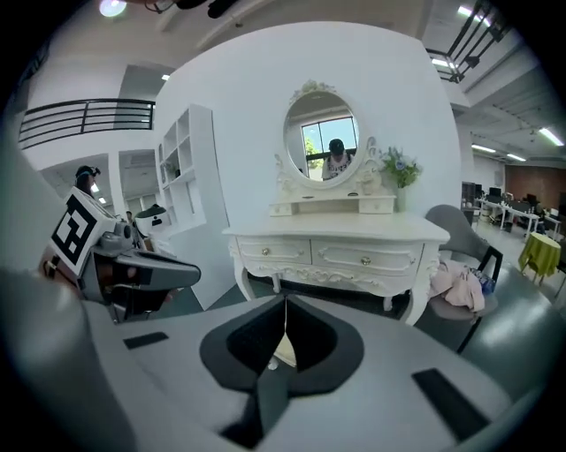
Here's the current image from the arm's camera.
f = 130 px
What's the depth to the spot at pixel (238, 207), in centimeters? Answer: I'd estimate 122.6 centimeters.
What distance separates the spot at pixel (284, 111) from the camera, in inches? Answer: Somewhere near 29.6 inches.
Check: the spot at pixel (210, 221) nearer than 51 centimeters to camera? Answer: No.
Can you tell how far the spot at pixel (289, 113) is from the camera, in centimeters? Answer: Roughly 75.1 centimeters.
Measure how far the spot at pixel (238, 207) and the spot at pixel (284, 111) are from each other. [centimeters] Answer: Estimated: 89.0 centimeters.
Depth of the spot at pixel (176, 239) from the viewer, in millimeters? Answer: Somewhere near 927 millimeters.
